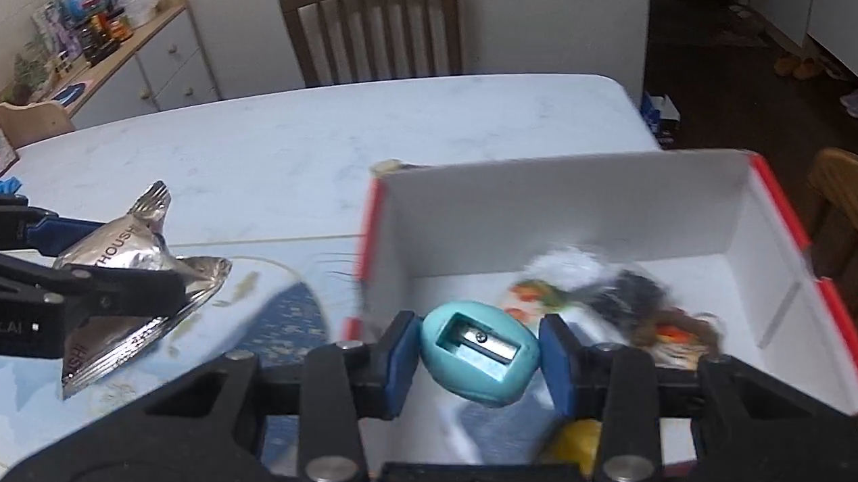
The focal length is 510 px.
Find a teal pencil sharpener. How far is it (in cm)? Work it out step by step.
Location: (479, 354)
Edge pixels: (423, 324), (530, 378)
Size in pixels = √((530 − 423)² + (378 − 324)²) = 120 px
Real size ≈ 3.2 cm
Distance = focal length × real size ÷ size in pixels = 510 × 3.2 ÷ 120 = 13.6 cm
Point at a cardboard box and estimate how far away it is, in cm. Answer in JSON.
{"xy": [708, 223], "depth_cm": 37.8}
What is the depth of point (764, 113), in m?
1.90
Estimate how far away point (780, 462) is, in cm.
5.3
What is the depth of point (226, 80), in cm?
136.4
